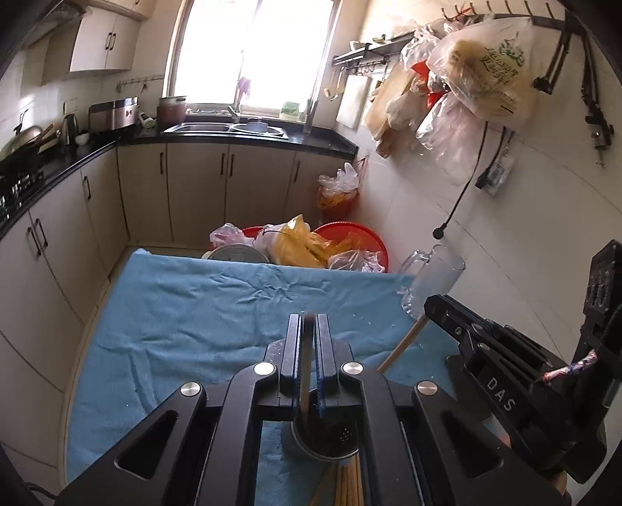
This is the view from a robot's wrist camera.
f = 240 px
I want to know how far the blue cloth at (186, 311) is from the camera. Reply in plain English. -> In this image, the depth of the blue cloth at (186, 311) is roughly 35.6 centimeters.
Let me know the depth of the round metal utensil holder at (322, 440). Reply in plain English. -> The round metal utensil holder at (322, 440) lies at roughly 18.0 centimeters from the camera.
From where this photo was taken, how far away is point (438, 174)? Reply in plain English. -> The camera sees point (438, 174) at a depth of 65.6 centimeters.
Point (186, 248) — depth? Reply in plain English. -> Measured from the camera, point (186, 248) is 147.5 centimeters away.
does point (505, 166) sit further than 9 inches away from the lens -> Yes.
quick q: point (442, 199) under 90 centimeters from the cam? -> Yes.
